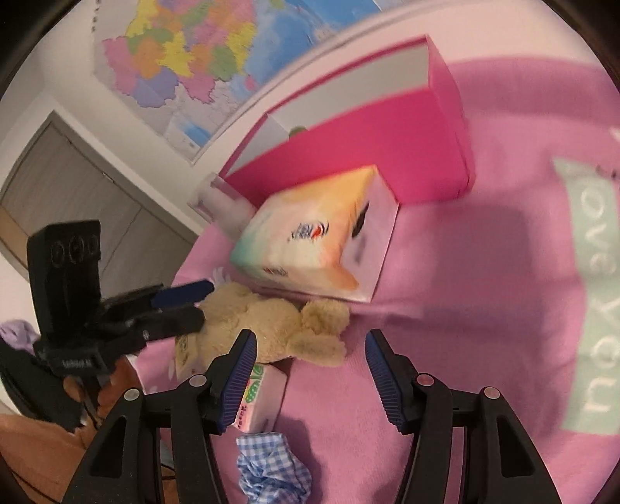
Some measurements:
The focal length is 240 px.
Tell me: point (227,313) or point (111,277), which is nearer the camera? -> point (227,313)
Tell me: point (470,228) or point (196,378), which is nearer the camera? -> point (196,378)
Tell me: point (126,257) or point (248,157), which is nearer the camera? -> point (248,157)
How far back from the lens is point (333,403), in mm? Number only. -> 134
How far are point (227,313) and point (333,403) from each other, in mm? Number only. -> 95
